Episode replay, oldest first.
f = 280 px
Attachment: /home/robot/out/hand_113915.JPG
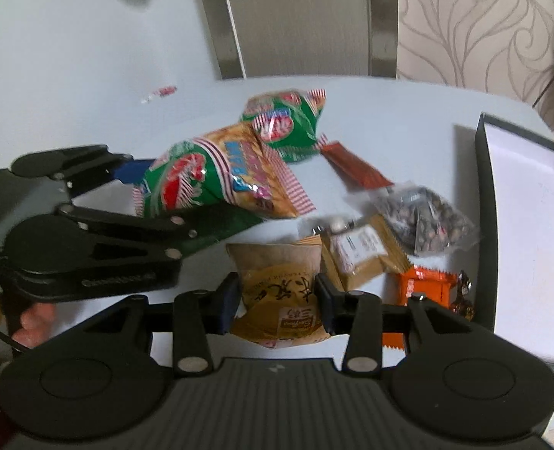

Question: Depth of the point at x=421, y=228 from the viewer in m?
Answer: 0.240

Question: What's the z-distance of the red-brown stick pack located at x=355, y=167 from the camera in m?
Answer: 0.319

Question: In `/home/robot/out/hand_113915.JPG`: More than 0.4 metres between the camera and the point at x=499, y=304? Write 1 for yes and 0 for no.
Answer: 0

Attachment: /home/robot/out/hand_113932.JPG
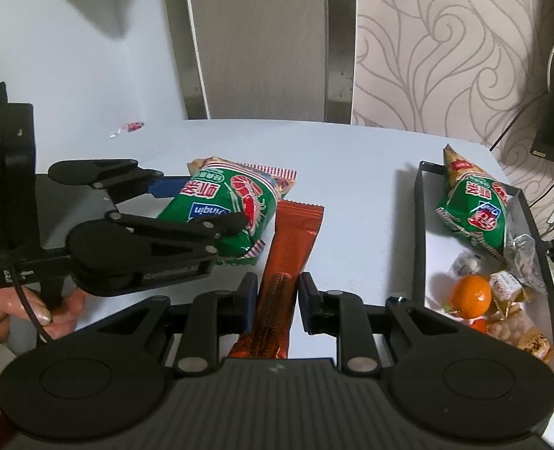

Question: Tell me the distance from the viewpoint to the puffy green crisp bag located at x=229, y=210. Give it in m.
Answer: 0.216

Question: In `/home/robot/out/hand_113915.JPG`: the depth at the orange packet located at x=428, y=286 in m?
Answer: 0.202

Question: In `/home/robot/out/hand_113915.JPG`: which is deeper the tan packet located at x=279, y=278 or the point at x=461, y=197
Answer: point at x=461, y=197

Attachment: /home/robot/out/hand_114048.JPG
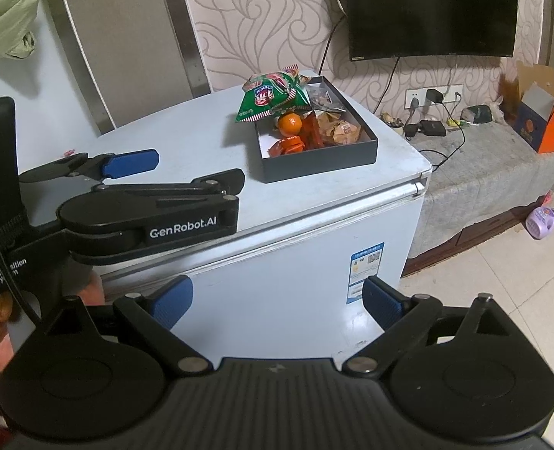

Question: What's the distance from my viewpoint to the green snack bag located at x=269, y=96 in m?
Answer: 0.416

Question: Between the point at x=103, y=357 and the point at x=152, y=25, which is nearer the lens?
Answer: point at x=103, y=357

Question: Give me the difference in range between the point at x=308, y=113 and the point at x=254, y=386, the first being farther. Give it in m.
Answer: 0.425

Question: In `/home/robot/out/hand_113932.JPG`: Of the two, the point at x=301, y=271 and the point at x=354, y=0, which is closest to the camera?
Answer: point at x=301, y=271

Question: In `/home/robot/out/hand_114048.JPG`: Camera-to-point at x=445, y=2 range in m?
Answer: 0.636

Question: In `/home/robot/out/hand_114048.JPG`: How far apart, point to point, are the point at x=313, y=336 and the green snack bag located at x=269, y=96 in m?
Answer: 0.512

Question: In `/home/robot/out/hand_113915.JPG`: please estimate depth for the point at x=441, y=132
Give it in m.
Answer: 0.357

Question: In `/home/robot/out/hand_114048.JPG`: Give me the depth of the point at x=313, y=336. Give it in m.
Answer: 0.629

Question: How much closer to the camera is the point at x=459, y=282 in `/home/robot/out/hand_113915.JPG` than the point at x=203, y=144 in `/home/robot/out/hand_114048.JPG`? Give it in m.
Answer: 0.309

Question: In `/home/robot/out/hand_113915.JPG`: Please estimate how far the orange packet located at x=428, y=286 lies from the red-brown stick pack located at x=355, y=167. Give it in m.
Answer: 0.166

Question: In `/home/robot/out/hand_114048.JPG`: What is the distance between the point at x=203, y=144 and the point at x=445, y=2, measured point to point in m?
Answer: 0.953

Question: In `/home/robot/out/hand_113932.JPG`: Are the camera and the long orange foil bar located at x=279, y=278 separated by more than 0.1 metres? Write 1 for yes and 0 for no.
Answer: 1

